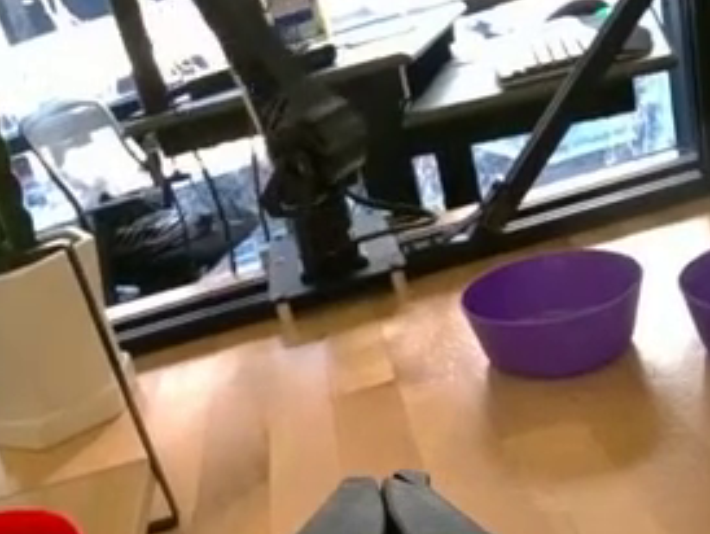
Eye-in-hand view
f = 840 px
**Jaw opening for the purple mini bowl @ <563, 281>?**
It's about 103 mm across.

